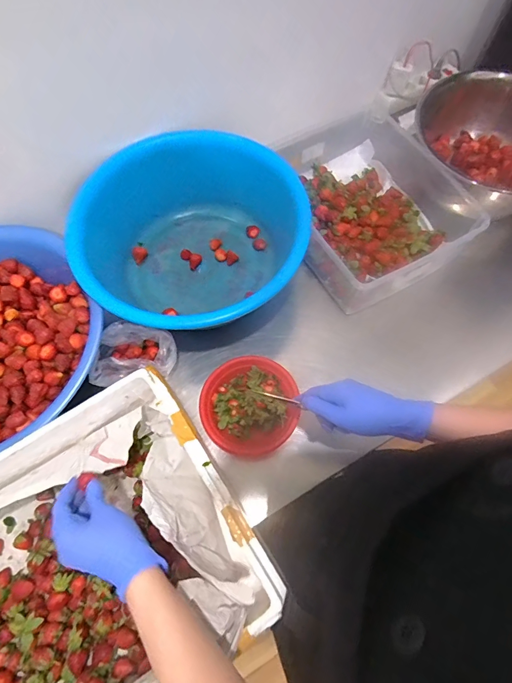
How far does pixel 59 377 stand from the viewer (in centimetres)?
55.9

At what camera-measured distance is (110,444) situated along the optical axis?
0.535 meters

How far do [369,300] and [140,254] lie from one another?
0.452 metres

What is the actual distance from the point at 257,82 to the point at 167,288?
808 millimetres

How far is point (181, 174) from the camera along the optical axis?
0.698 meters

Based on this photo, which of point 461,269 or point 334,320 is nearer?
point 334,320

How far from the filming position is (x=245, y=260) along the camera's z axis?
74.3cm

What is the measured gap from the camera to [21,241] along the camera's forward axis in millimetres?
650

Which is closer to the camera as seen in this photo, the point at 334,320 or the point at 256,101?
the point at 334,320

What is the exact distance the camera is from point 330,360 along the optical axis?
2.222 ft

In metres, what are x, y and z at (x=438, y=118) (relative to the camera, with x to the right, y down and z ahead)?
(0.378, -0.461, 0.766)

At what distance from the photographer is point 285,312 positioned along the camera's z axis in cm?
72.3

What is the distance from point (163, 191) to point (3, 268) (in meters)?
0.318

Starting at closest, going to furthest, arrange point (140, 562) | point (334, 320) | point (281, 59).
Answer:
point (140, 562)
point (334, 320)
point (281, 59)

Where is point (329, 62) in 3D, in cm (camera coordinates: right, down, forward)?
(18.8, -71.3, 94.7)

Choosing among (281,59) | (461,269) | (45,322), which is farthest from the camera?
(281,59)

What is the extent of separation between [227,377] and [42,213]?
99.3 cm

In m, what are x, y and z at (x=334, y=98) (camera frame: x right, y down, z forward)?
(0.217, -0.670, 1.024)

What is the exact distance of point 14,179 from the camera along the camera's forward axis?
114.0 cm

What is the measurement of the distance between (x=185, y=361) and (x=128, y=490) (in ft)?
0.760

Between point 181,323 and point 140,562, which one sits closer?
point 140,562

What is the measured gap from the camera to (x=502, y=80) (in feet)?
2.348

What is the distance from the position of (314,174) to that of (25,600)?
869 millimetres
